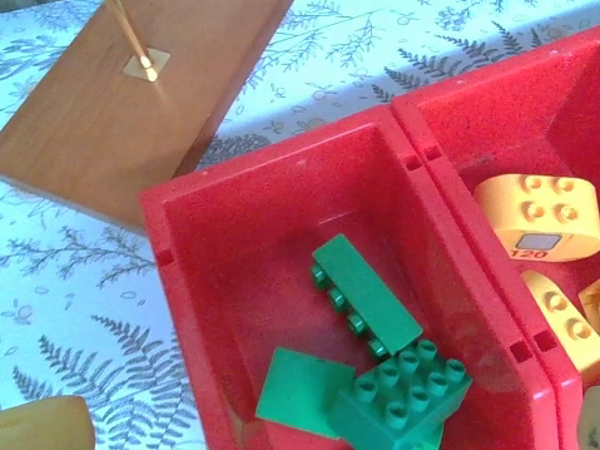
Operator: Need to know: does aligning with the green lego at <361, 293> require a leftward move of the jaws?
Robot: No.
Operator: What's the left-right separation from the fingertips to the orange-brown board at <97, 136>? I need it in meters. Answer in a sentence.
Robot: My estimate is 0.144 m left.
Operator: Along the line the hand is pointing, how far ahead of the fingertips does the orange-brown board at <97, 136> lie? I need it in meters. Answer in a sentence.
Robot: I'd say 0.228 m.
Operator: Quick check: fingertips to the green lego at <361, 293>, along the approach axis, how far? I need it in meters. Tell me briefly.
Robot: Around 0.131 m to go.
